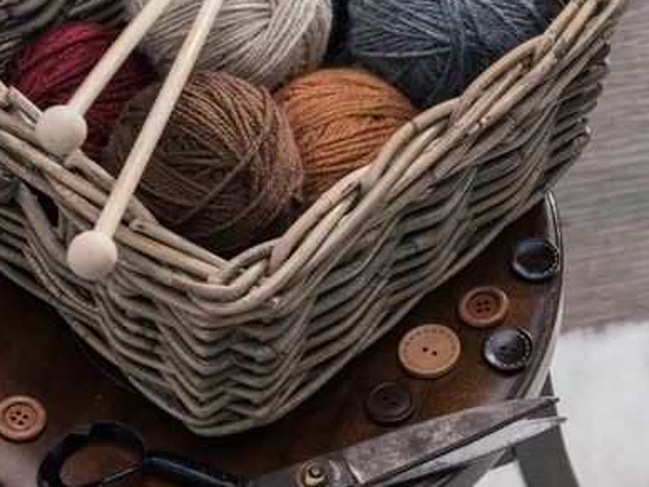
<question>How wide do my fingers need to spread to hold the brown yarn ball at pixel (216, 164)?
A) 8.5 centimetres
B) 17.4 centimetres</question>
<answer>A</answer>
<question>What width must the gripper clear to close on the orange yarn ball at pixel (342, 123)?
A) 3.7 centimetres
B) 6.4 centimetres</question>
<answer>B</answer>
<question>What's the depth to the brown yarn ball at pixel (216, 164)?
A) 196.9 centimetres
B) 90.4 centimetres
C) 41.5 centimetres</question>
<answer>B</answer>
